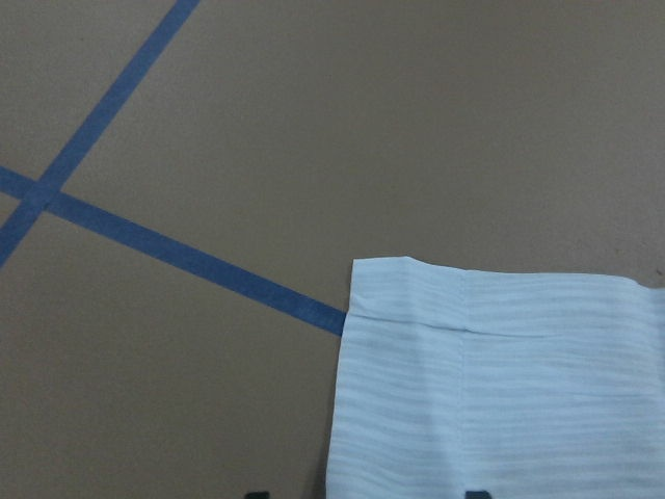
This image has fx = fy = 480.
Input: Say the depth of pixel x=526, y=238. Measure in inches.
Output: 8.5 in
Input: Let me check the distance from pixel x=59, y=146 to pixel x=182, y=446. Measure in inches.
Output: 5.4 in
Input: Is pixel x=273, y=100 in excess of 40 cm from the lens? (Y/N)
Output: N
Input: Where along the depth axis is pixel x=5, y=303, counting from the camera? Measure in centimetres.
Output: 18.0 cm
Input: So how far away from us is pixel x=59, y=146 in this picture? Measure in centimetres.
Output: 20.8 cm
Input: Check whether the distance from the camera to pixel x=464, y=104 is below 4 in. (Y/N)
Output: N
